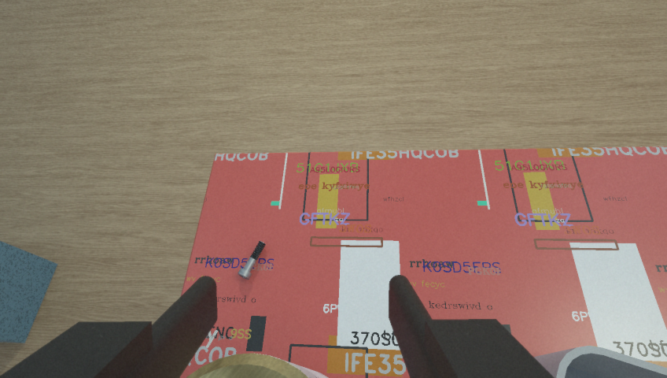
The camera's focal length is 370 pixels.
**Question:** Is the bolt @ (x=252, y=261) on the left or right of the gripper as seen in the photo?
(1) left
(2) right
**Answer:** (1) left

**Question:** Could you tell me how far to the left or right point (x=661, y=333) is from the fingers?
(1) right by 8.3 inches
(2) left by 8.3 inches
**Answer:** (1) right by 8.3 inches

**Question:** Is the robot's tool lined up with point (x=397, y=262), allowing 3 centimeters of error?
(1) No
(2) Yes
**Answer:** (1) No

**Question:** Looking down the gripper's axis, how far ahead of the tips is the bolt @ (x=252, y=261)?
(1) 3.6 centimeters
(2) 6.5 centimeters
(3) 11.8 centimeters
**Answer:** (3) 11.8 centimeters

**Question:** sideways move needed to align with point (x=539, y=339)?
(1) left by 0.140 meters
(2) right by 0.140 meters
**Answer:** (2) right by 0.140 meters

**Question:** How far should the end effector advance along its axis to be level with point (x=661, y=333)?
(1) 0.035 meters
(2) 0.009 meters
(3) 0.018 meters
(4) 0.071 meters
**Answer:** (4) 0.071 meters

